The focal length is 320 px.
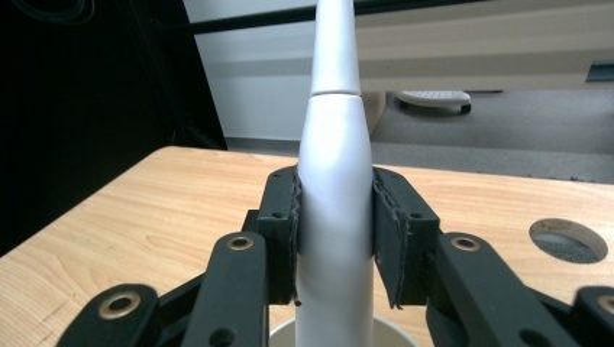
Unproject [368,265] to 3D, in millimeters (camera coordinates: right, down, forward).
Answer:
(19, 28, 95)

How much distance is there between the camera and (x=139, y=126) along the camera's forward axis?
1327 mm

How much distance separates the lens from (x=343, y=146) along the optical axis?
91 mm

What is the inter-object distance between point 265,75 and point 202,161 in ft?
3.132

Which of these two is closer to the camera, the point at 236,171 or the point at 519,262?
the point at 519,262

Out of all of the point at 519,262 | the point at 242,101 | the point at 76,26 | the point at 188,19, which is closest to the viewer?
the point at 519,262

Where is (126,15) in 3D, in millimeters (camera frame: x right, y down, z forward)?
(-664, -585, 1154)

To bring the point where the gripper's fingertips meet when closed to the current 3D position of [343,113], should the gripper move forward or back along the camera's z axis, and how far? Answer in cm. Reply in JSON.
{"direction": "back", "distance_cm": 2.0}

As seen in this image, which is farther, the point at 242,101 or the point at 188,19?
the point at 242,101

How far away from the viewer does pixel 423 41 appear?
1.109m

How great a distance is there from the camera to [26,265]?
1.122ft

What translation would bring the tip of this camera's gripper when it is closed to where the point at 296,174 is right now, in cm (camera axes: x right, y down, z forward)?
(-1.2, -0.6, -1.3)

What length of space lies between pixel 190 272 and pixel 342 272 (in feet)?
0.802

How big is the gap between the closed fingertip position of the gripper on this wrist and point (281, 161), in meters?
0.326

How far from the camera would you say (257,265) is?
2.45 inches

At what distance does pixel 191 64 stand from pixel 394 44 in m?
0.797

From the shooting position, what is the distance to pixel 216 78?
143.3 centimetres

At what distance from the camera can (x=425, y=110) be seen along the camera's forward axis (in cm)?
176.5

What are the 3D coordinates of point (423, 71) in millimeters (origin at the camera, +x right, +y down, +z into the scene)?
(436, -379, 1167)

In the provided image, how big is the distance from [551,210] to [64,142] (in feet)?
4.469

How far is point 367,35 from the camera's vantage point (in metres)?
1.158

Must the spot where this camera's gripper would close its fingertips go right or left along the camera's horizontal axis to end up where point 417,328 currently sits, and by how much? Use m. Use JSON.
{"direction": "right", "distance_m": 0.068}

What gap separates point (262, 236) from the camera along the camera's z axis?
0.241 feet

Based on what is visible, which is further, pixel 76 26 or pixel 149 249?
pixel 76 26

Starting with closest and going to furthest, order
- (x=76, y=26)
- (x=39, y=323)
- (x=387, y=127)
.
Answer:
(x=39, y=323), (x=76, y=26), (x=387, y=127)

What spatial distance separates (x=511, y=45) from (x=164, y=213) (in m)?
1.163

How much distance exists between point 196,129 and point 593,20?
1.448 metres
